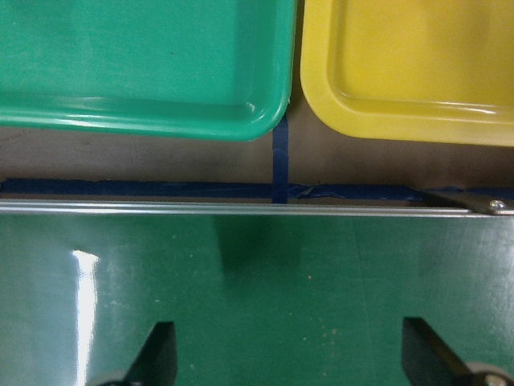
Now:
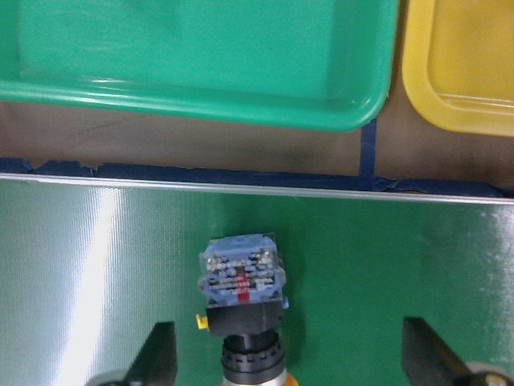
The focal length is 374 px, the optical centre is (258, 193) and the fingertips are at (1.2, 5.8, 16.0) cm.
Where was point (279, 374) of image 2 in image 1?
out of view
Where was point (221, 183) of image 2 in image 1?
[129, 195]
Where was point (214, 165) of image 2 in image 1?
[121, 176]
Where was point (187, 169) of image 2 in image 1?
[93, 181]
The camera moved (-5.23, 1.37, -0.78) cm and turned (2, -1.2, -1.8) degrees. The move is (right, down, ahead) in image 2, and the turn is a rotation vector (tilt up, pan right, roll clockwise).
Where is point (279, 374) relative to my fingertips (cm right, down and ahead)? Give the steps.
Same point in image 1: out of view, so can't triangulate
Depth: about 16.4 cm
Right of the camera = (x - centre x) * depth / focal length = (279 - 258) * 16.4 / 374 = 0.9 cm
Down from the camera = (y - centre y) * depth / focal length = (374 - 193) * 16.4 / 374 = 7.9 cm
Offset = (right, down, depth) - fingertips = (0.9, 7.9, 16.4) - (1.2, 5.8, 16.0) = (-0.3, 2.1, 0.4) cm
Between the fingers? no
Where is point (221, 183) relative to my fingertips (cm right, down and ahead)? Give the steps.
Same point in image 1: (129, 195)
Lens distortion: small
With the camera's turn undone = (129, 195) rotated by (-2, 1.2, 1.8) degrees = (137, 204)
Disparity in x = 137 - 221 = -84 px
Pixels from centre = 137 - 258 = -121 px
Depth = (focal length * move right - pixels from centre * move ahead) / disparity = (374 * (-5.23) - (-121) * (-0.78)) / (-84) = (-1956.02 - 94.38) / (-84) = -2050.4 / (-84) = 24.4 cm
Right of the camera = (x - centre x) * depth / focal length = (221 - 258) * 24.4 / 374 = -2.4 cm
Down from the camera = (y - centre y) * depth / focal length = (183 - 193) * 24.4 / 374 = -0.7 cm
Offset = (right, down, depth) - fingertips = (-2.4, -0.7, 24.4) - (1.2, 5.8, 16.0) = (-3.6, -6.5, 8.4) cm
Between the fingers? no
